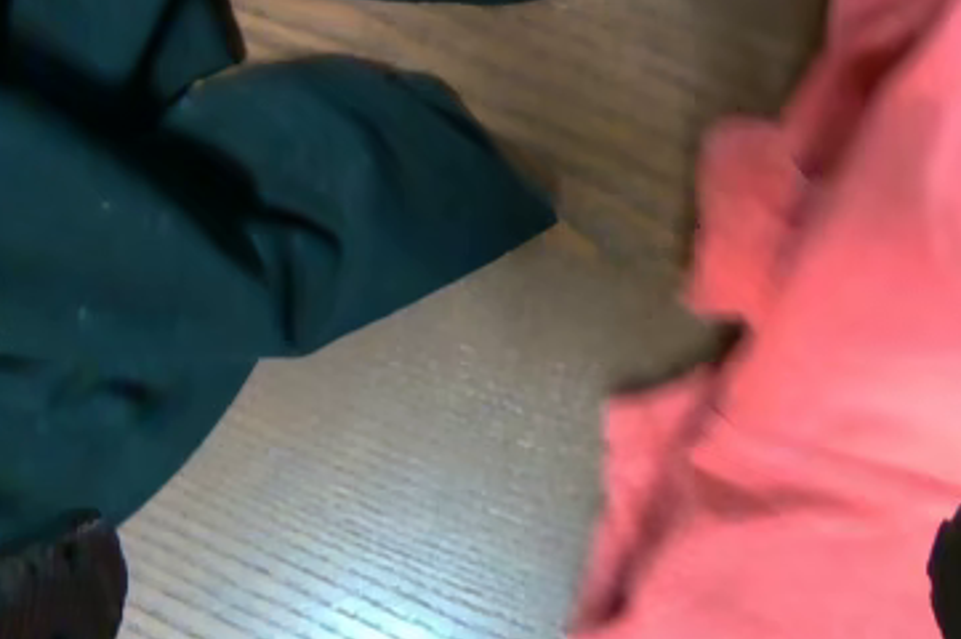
**How far is the dark garment located at column 11, row 240 from the end of the gripper fingers?
[1] 198 cm
[2] 94 cm
[3] 44 cm
[4] 21 cm**
4

